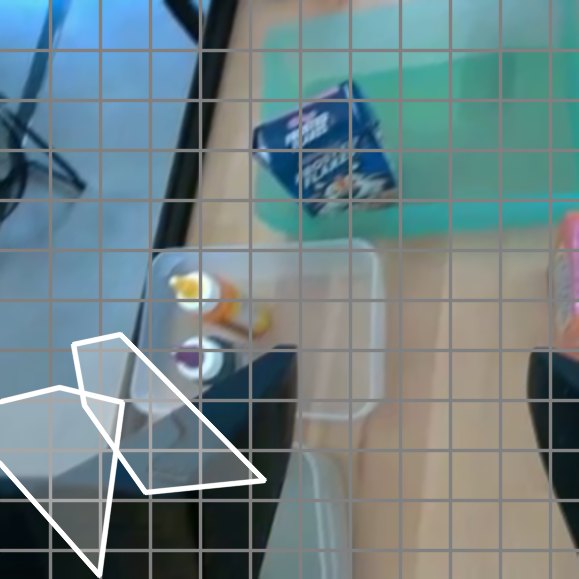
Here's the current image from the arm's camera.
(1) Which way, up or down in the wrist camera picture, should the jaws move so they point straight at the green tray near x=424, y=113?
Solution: Up.
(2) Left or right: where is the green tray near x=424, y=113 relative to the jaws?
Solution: Right.
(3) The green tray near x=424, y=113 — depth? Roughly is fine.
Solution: About 49 cm.
